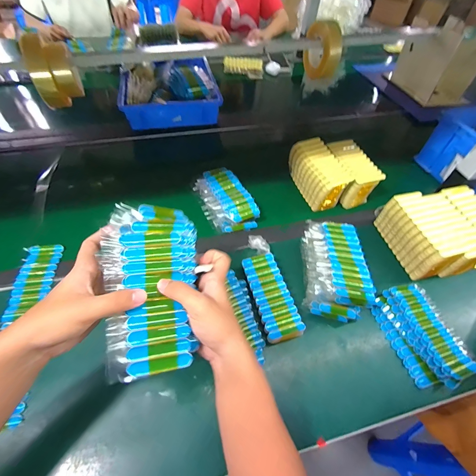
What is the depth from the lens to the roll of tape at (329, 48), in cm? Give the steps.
Opposite edges: (326, 19), (318, 79)
True size across the view ≈ 19.1 cm
Size in the image = sqrt((326 - 318)^2 + (79 - 19)^2) = 61 px
Focal length ≈ 260 px
Distance from the camera = focal length * true size / size in the image = 260 * 19.1 / 61 = 81.4 cm
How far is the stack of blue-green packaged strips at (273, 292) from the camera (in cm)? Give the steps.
Opposite edges: (259, 255), (288, 339)
True size across the view ≈ 16.3 cm
Size in the image = sqrt((288 - 259)^2 + (339 - 255)^2) = 89 px
Distance from the camera = focal length * true size / size in the image = 260 * 16.3 / 89 = 47.6 cm
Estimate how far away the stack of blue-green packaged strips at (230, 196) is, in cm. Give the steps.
Opposite edges: (212, 169), (246, 230)
True size across the view ≈ 16.2 cm
Size in the image = sqrt((246 - 212)^2 + (230 - 169)^2) = 70 px
Distance from the camera = focal length * true size / size in the image = 260 * 16.2 / 70 = 60.2 cm
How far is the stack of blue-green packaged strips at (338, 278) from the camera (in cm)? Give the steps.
Opposite edges: (339, 223), (339, 321)
True size across the view ≈ 18.5 cm
Size in the image = 321 - 223 = 98 px
Distance from the camera = focal length * true size / size in the image = 260 * 18.5 / 98 = 49.1 cm
